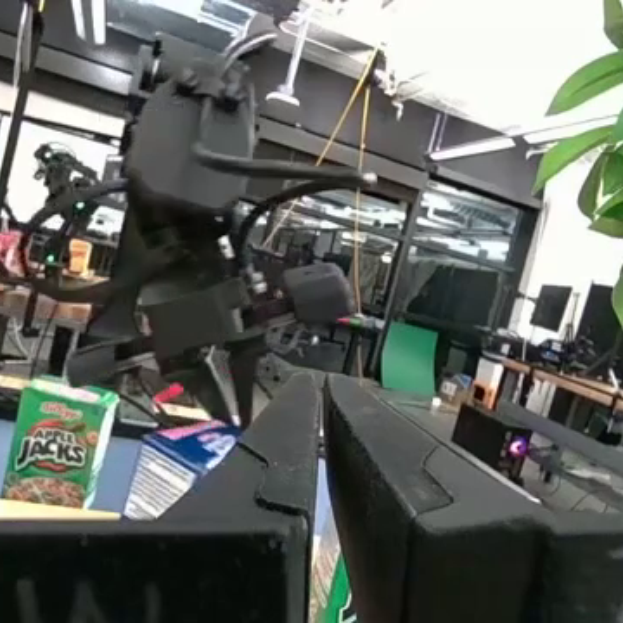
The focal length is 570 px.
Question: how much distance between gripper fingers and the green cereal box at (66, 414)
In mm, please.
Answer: approx 423 mm

